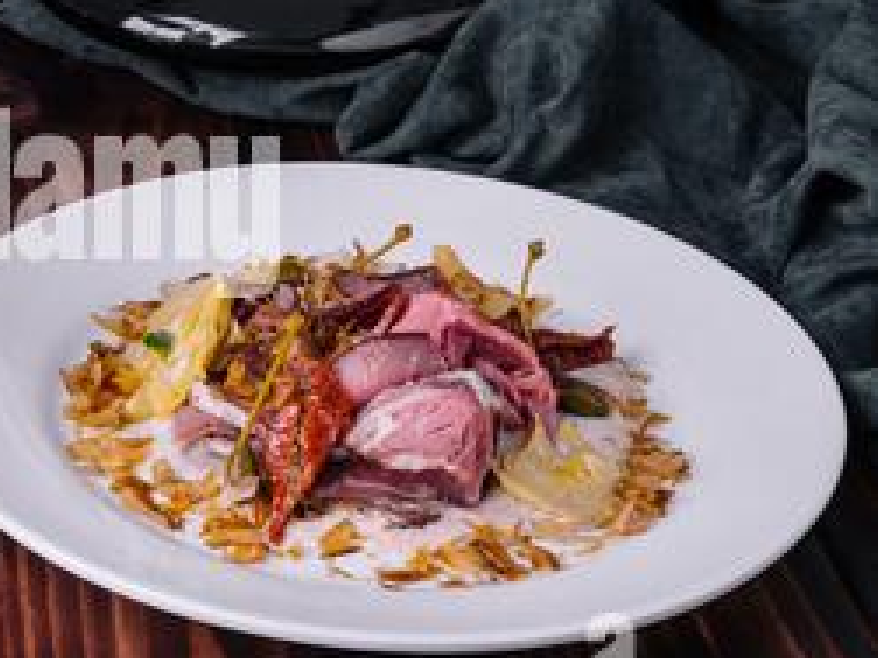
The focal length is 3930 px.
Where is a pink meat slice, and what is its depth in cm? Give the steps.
Position in the image: (484, 351)
Edge pixels: (411, 299), (557, 421)
Size in pixels = √((557 - 411)² + (421 - 299)²) = 190 px
True size ≈ 5.6 cm
Depth = focal length × true size / size in pixels = 3930 × 5.6 / 190 = 115.8 cm
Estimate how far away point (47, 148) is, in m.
1.383
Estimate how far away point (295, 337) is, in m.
1.155
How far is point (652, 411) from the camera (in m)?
1.179
